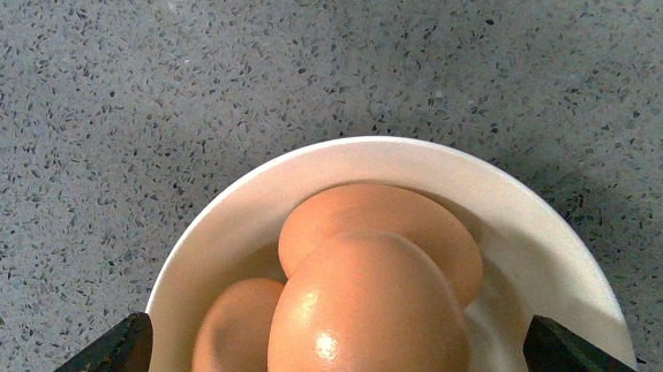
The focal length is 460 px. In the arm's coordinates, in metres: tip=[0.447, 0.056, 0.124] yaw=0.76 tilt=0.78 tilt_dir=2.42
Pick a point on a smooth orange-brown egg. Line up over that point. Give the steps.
Smooth orange-brown egg: at (369, 365)
Where the gripper would land: (330, 329)
Error right in the image ≈ 0.007 m
Error up in the image ≈ -0.007 m
Image right, in the arm's axes = (cos(yaw), sin(yaw)) = (cos(0.76), sin(0.76)) = (0.725, 0.689)
Image up, in the arm's axes = (-sin(yaw), cos(yaw)) = (-0.689, 0.725)
Move = error right × image right + error up × image up = 0.007 × (0.725, 0.689) + (-0.007) × (-0.689, 0.725) = (0.010, 0.000) m
Target = tip + move = (0.447, 0.056) + (0.010, 0.000) = (0.457, 0.056) m
Length of the move = √(0.010² + 0.000²) = 0.010 m
Lined up already (within 0.02 m)? 0.010 < 0.02, so yes
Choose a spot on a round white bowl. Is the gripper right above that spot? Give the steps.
Round white bowl: at (215, 222)
Where the gripper would land: (330, 329)
Error right in the image ≈ -0.030 m
Error up in the image ≈ 0.028 m
Image right, in the arm's axes = (cos(yaw), sin(yaw)) = (cos(0.76), sin(0.76)) = (0.725, 0.689)
Image up, in the arm's axes = (-sin(yaw), cos(yaw)) = (-0.689, 0.725)
Move = error right × image right + error up × image up = -0.030 × (0.725, 0.689) + 0.028 × (-0.689, 0.725) = (-0.041, 0.000) m
Target = tip + move = (0.447, 0.056) + (-0.041, 0.000) = (0.406, 0.056) m
Length of the move = √((-0.041)² + 0.000²) = 0.041 m
Lined up (within 0.02 m)? 0.041 ≥ 0.02, so no
